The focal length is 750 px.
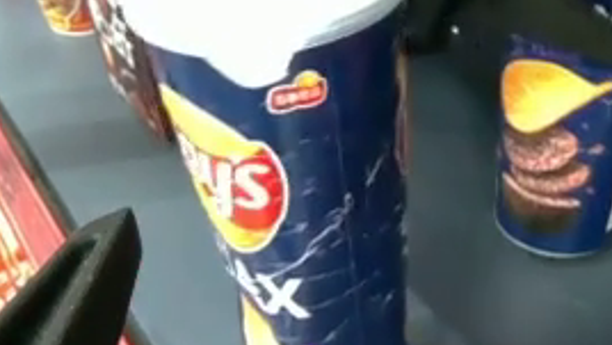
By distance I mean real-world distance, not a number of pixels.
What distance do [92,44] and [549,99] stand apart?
0.42m

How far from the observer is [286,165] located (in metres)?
0.19

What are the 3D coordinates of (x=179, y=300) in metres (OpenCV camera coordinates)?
(-0.066, 0.067, 0.398)

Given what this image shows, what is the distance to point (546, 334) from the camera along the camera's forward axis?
1.151 ft

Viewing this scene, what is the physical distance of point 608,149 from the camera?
1.106 feet

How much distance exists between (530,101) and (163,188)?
0.784ft

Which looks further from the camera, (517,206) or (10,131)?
(10,131)

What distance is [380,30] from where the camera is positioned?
174 millimetres

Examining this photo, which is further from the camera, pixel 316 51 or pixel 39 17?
pixel 39 17

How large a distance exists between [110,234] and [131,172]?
38.9cm

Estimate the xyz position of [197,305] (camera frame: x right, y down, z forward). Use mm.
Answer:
(-56, 69, 394)

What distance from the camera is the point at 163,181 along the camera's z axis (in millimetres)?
482

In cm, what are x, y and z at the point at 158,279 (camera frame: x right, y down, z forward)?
(-7.8, 5.8, 41.1)

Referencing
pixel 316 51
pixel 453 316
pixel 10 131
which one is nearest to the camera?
pixel 316 51

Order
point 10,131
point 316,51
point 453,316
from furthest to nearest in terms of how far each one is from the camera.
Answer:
point 10,131 → point 453,316 → point 316,51

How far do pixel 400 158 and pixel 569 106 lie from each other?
0.481 ft

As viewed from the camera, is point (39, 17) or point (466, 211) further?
point (39, 17)

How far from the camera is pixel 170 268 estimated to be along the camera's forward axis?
0.42 metres

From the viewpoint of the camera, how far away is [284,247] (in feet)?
0.68

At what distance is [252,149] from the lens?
0.19m

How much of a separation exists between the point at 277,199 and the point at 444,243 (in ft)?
0.76

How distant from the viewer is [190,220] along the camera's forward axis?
450 mm

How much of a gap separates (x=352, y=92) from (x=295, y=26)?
0.02 meters
